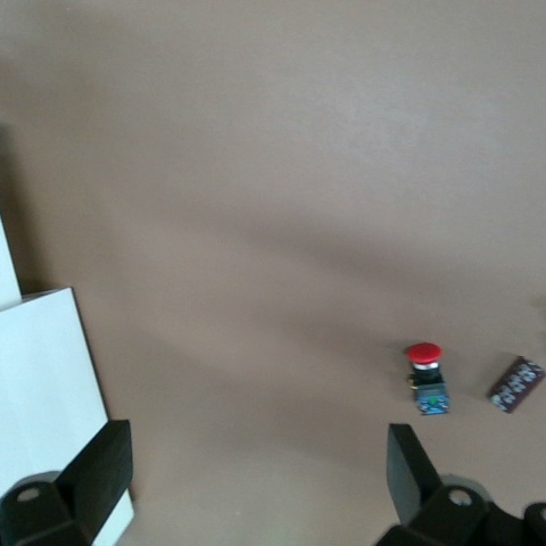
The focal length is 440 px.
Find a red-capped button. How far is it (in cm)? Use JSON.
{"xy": [422, 353], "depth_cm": 50.2}
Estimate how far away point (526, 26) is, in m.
0.431
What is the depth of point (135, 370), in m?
0.600
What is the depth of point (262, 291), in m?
0.542
